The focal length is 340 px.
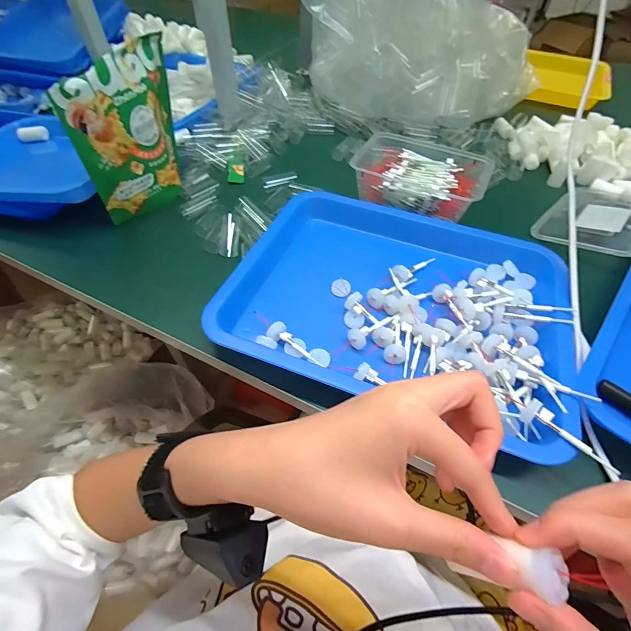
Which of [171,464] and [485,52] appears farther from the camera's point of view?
[485,52]

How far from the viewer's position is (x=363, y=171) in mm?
447

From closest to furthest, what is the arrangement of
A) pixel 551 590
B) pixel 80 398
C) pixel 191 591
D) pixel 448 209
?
pixel 551 590 → pixel 191 591 → pixel 448 209 → pixel 80 398

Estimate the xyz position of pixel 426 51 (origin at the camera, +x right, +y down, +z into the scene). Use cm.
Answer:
(18.6, -44.3, 57.4)

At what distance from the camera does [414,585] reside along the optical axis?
0.34 m

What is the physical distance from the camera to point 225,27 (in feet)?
1.81

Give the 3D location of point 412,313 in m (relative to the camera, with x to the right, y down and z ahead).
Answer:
(0.095, -0.002, 0.339)

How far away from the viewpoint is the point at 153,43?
16.20 inches

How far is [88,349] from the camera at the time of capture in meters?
0.78

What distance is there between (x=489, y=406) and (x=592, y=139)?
0.60 m

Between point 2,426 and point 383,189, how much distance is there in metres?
0.96

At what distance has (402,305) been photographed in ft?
1.14

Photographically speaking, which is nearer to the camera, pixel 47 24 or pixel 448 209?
pixel 448 209

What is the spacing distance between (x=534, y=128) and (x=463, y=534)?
69.7cm

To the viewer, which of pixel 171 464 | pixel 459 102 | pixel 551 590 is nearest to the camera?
pixel 551 590

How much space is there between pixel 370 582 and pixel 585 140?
2.258 feet

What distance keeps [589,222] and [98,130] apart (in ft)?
1.99

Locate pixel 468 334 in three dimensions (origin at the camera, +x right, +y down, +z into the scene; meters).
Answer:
(0.145, 0.018, 0.325)

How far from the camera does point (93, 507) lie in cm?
25.4

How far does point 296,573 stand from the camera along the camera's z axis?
337 mm

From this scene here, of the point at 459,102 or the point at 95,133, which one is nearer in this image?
the point at 95,133

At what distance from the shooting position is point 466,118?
602 mm

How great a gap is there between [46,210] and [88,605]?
0.47 metres
